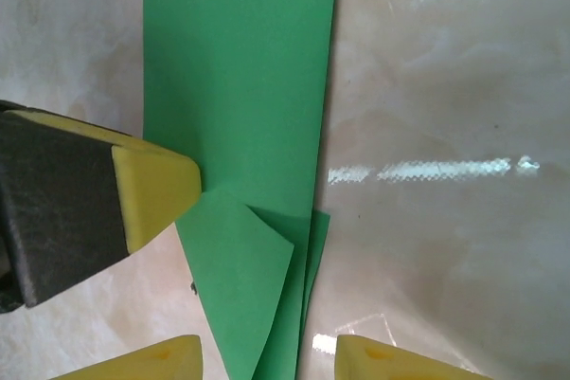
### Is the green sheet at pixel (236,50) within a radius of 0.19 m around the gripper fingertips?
yes

